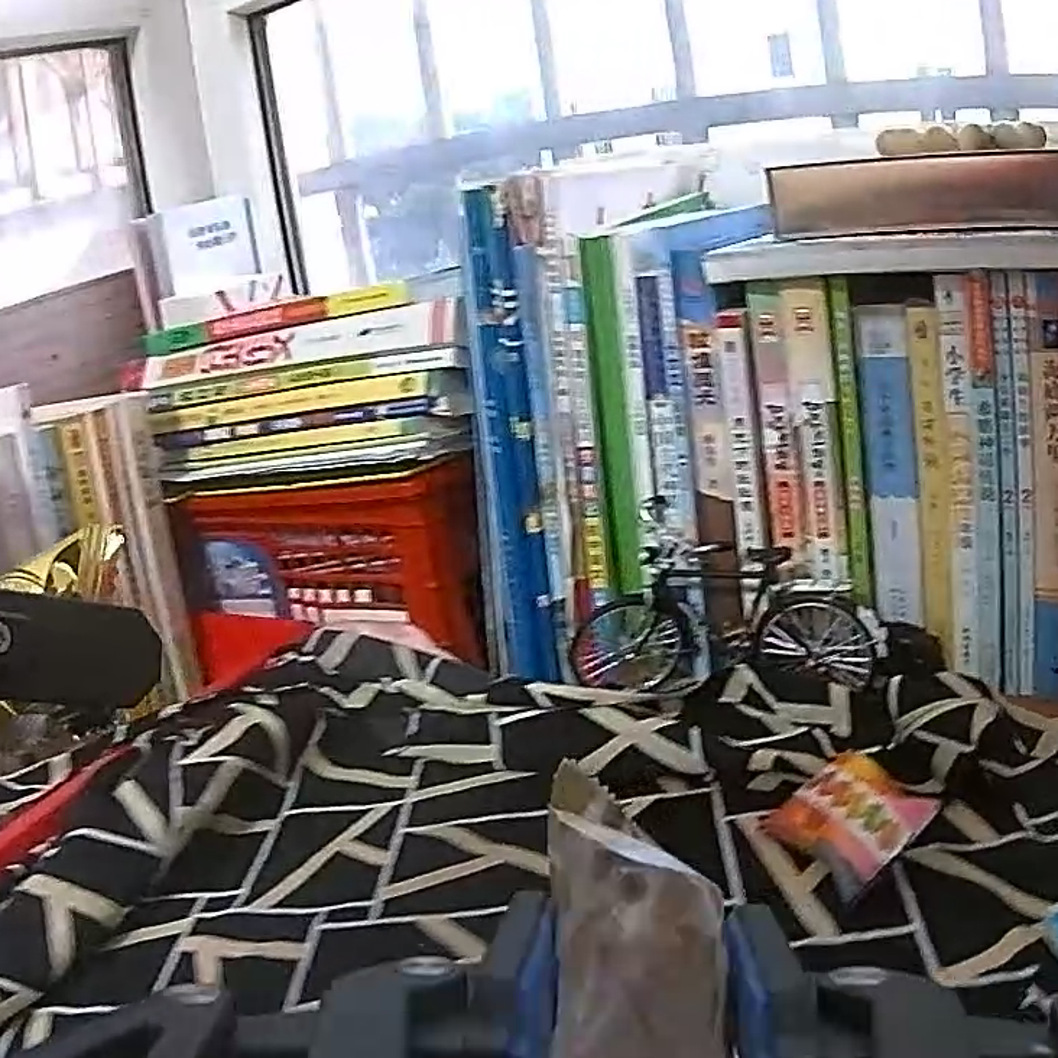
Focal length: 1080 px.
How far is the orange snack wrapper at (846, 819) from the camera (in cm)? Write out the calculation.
Actual size ≈ 4.8 cm
Edges: (817, 860), (884, 770)
Apparent size = sqrt((884 - 817)^2 + (860 - 770)^2) = 112 px
Distance from the camera = focal length * actual size / apparent size = 1080 * 4.8 / 112 = 46.3 cm
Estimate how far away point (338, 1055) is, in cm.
7.5
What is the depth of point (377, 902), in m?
0.462
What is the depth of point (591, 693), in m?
0.557
